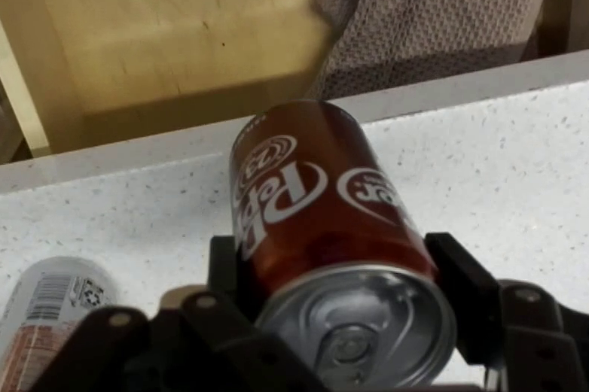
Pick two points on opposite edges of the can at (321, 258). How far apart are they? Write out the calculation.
Actual span ≈ 4.9 cm
Opposite edges: (245, 297), (407, 216)
Span in pixels = √((407 − 245)² + (297 − 216)²) = 181 px
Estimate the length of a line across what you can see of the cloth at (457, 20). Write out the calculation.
Actual span ≈ 12.5 cm
Opposite edges: (328, 20), (535, 20)
Span in pixels = 535 − 328 = 207 px
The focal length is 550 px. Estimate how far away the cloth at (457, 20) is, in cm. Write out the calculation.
Distance from the camera = focal length × actual span ÷ span in pixels = 550 × 12.5 ÷ 207 = 33.2 cm
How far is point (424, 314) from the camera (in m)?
0.139
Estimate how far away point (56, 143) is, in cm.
34.8
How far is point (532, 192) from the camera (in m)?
0.285
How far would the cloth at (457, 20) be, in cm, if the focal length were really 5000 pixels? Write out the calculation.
Distance from the camera = focal length × actual span ÷ span in pixels = 5000 × 12.5 ÷ 207 = 301.9 cm
